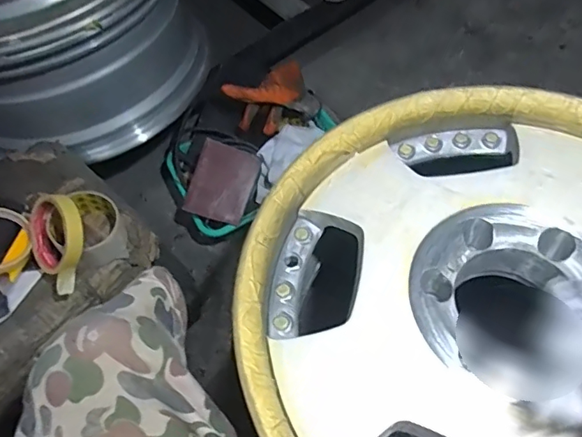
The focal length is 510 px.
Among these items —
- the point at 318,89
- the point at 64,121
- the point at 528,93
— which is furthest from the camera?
the point at 318,89

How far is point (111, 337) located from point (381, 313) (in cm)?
22.2

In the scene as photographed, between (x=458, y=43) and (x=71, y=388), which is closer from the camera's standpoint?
(x=71, y=388)

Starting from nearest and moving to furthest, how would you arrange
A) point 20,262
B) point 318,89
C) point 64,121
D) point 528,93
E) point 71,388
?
point 71,388, point 528,93, point 20,262, point 64,121, point 318,89

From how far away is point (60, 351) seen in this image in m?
0.375

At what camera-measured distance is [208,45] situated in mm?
950

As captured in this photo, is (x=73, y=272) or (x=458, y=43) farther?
(x=458, y=43)

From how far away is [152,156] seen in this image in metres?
1.056

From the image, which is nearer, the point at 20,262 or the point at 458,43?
the point at 20,262

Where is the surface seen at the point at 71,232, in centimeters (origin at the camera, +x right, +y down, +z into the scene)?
(-24.6, 1.5, 56.7)

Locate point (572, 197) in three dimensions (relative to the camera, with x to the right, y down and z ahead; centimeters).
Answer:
(27.3, -2.0, 49.0)

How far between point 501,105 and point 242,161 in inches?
16.88

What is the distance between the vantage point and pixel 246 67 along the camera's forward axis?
3.348 ft

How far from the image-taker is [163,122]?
0.886 metres

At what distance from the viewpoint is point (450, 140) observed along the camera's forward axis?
58.5cm

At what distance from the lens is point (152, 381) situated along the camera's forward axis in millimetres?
373

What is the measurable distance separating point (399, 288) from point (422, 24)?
101.1cm

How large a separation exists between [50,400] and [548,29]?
1.305 meters

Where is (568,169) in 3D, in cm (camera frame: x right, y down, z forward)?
(28.2, -5.0, 51.4)

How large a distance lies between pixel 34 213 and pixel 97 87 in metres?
0.290

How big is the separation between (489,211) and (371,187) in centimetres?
11.6

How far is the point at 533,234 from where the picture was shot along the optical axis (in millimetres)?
476

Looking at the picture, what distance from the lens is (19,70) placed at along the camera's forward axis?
697mm
